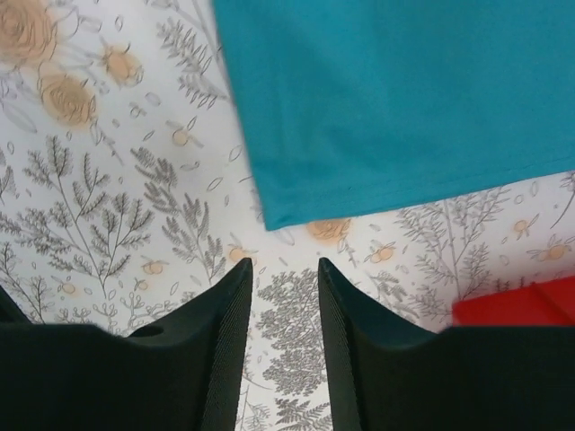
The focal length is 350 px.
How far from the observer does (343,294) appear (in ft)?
0.333

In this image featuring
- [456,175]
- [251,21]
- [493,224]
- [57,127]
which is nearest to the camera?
[251,21]

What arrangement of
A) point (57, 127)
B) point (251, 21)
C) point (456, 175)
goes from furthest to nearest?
point (456, 175) → point (57, 127) → point (251, 21)

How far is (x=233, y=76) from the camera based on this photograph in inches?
7.63

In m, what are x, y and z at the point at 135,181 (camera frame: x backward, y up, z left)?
(-0.222, 0.024, 0.096)

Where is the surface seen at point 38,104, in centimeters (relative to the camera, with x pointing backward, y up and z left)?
(-19.8, 6.5, 14.2)

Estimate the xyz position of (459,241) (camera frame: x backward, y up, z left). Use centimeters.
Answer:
(-25.4, -1.6, -12.4)

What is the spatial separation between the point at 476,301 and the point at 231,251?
19.3 cm

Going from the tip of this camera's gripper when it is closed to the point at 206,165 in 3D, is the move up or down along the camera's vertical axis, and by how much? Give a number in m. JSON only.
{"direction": "up", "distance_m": 0.053}

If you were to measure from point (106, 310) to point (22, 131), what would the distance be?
140mm

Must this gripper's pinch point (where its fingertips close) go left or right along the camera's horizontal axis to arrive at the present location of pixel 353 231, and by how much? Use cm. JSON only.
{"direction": "right", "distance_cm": 4.7}

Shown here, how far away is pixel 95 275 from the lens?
255 millimetres

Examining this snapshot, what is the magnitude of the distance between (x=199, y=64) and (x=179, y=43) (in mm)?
14

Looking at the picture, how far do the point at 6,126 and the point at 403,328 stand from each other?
0.240 meters

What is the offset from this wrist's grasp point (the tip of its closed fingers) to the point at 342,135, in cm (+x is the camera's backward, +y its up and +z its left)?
(-6.3, 7.0, -3.4)

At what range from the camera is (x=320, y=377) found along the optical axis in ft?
1.043

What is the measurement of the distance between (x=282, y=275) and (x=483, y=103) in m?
0.171

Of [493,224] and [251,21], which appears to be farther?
[493,224]

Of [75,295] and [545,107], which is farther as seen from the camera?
[75,295]

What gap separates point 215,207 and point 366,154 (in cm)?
10.3

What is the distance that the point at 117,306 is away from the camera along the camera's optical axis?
270 millimetres

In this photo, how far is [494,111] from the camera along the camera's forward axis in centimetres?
20.9

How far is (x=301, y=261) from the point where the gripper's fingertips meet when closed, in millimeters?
109

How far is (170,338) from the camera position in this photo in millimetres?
67

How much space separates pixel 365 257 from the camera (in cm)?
25.7

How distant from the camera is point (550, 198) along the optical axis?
0.787 ft

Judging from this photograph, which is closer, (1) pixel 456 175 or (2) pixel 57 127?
(2) pixel 57 127
